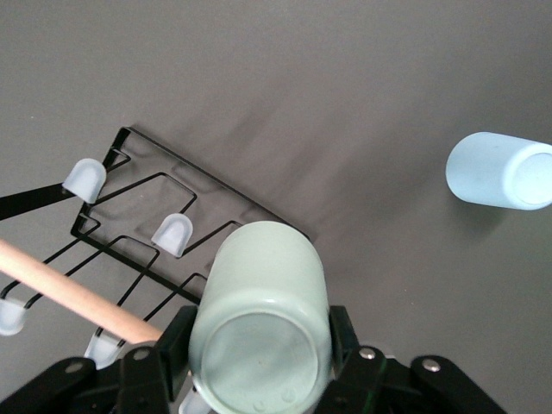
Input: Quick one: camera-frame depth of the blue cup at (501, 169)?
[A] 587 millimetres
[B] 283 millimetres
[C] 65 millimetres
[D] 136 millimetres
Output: B
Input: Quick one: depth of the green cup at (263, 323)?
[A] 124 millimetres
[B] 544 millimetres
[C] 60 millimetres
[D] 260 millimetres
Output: A
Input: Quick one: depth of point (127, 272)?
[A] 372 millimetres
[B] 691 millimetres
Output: A
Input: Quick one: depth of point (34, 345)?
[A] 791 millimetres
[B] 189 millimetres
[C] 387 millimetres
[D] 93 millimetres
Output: C
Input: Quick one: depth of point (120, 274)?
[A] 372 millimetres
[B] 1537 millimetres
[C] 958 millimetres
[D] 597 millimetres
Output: A
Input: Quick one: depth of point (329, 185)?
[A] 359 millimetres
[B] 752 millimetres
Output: A
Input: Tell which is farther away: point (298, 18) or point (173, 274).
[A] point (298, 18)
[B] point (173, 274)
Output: B
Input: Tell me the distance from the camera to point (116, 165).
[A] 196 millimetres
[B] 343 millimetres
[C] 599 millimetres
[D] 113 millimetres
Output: B
